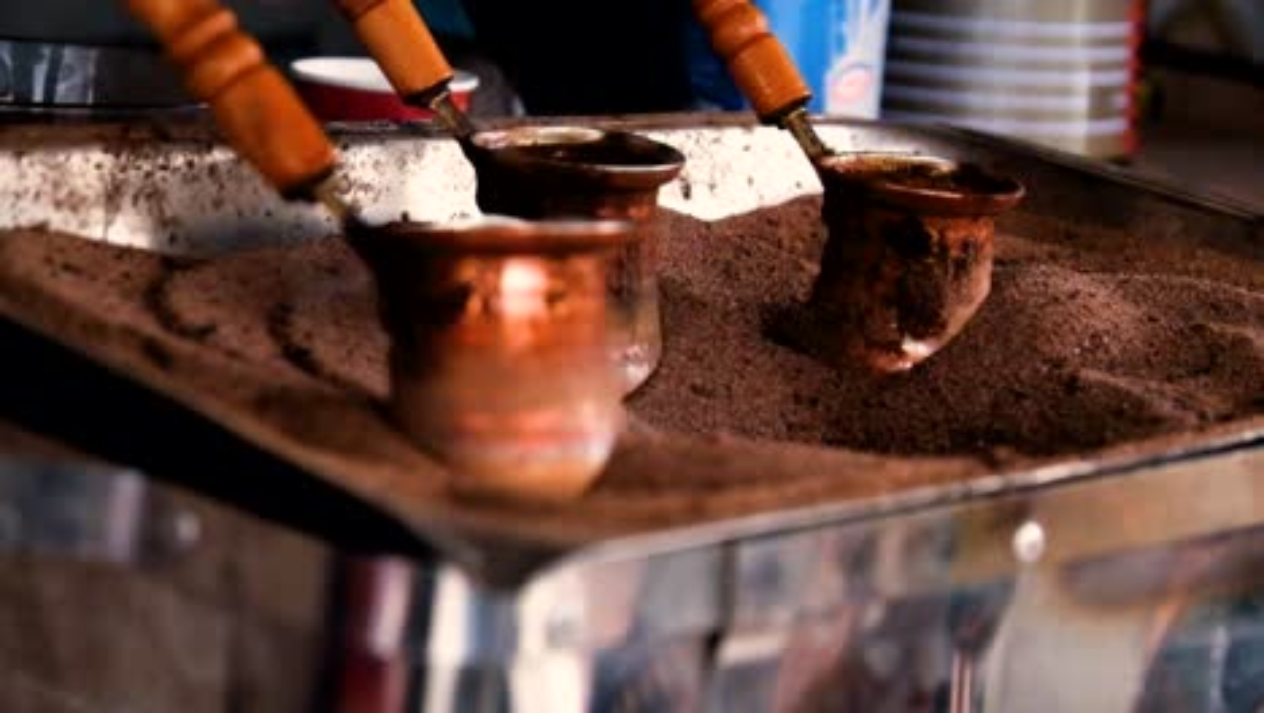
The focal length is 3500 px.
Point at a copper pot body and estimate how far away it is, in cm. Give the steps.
Location: (503, 349)
Edge pixels: (455, 225), (560, 498)
Size in pixels = √((560 - 455)² + (498 - 225)²) = 292 px
Real size ≈ 7.6 cm
Distance from the camera = focal length · real size / size in pixels = 3500 · 7.6 / 292 = 91.1 cm
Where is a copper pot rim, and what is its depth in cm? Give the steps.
Location: (503, 236)
Edge pixels: (355, 236), (636, 236)
Size in pixels = 636 - 355 = 281 px
Real size ≈ 7.3 cm
Distance from the camera = focal length · real size / size in pixels = 3500 · 7.3 / 281 = 90.9 cm
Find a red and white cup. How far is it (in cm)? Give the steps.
Location: (363, 90)
Edge pixels: (295, 85), (468, 101)
Size in pixels = √((468 - 295)² + (101 - 85)²) = 174 px
Real size ≈ 7.0 cm
Distance from the camera = focal length · real size / size in pixels = 3500 · 7.0 / 174 = 140.8 cm
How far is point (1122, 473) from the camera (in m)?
0.953
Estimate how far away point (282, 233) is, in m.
1.183
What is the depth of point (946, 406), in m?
1.120
